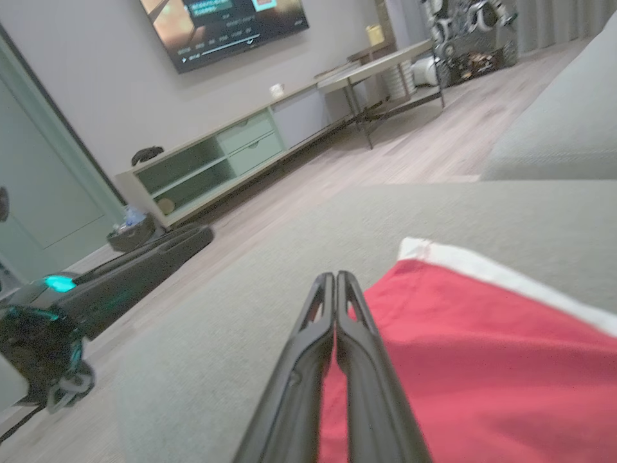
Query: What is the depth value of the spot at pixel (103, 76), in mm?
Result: About 2039 millimeters
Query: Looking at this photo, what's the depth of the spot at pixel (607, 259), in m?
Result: About 0.196 meters
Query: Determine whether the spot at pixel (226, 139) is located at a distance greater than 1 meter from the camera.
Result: Yes
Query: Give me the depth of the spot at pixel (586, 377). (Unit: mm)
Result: About 109 millimeters
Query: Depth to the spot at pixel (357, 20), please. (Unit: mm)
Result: About 3062 millimeters
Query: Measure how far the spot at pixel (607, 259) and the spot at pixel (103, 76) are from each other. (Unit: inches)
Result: About 99.3 inches
